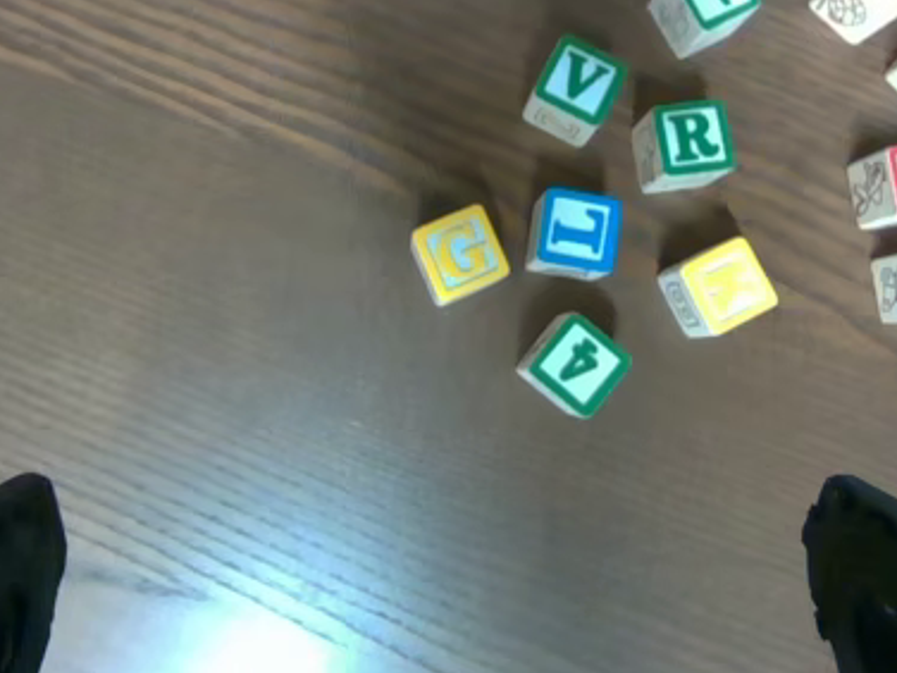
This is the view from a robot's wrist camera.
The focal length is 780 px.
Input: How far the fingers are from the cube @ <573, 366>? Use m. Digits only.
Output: 0.209
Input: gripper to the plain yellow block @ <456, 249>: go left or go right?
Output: right
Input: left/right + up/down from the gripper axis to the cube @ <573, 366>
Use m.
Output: 0.056 right, 0.098 down
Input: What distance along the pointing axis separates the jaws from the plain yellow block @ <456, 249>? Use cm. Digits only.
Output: 19.9
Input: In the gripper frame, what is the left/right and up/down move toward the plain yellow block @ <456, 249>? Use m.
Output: 0.012 right, 0.060 down
